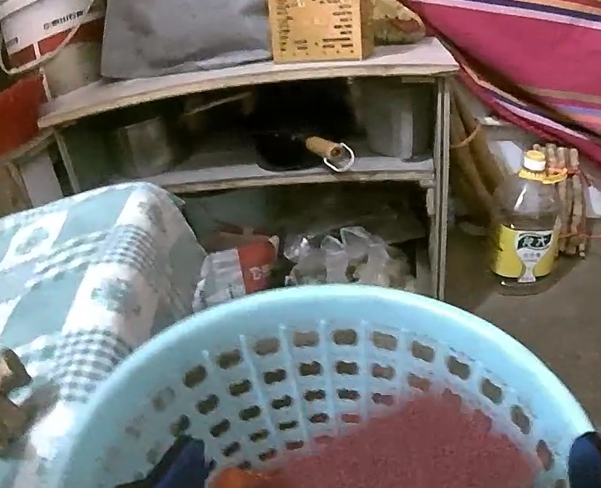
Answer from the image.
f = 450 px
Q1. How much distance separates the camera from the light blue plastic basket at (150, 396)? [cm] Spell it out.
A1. Twenty-two centimetres.

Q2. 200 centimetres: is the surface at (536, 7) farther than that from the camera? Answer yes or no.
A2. No.

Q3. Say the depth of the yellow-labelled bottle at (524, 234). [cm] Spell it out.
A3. Eighty-seven centimetres.

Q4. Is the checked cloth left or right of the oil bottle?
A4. Left

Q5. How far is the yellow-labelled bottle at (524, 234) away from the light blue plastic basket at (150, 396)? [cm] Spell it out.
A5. Eighty-six centimetres.

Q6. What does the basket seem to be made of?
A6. It seems to be made of plastic.

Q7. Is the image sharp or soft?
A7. Somewhat soft and grainy

